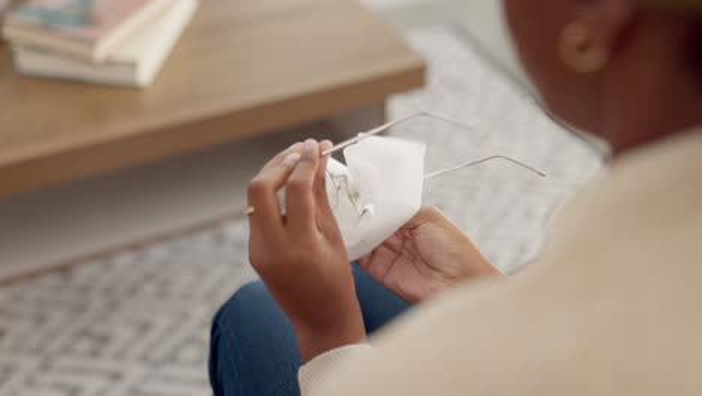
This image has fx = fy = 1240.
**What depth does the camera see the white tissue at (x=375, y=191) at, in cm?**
It's roughly 86.8 centimeters from the lens.

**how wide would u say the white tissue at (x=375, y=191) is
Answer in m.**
I'd estimate 0.090 meters.

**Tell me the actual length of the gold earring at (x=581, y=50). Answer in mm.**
It comes to about 26 millimeters.

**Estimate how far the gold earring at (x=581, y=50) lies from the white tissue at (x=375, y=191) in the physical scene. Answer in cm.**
Roughly 29.0 centimeters.

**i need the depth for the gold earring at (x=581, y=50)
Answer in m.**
Approximately 0.602 meters.

